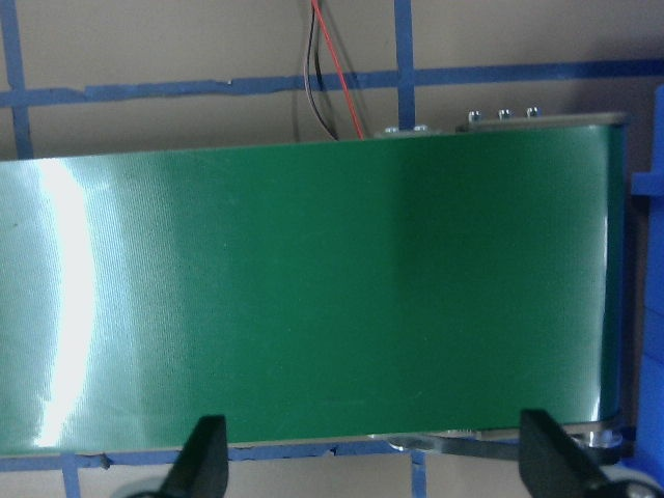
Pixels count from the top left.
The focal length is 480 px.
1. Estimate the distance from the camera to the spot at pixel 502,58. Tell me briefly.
The depth is 29.3 centimeters.
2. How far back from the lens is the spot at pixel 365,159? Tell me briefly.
23.0 centimeters.
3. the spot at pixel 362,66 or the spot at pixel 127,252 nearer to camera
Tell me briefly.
The spot at pixel 127,252, I think.
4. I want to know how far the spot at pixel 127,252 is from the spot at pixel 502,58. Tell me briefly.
About 24.2 centimeters apart.
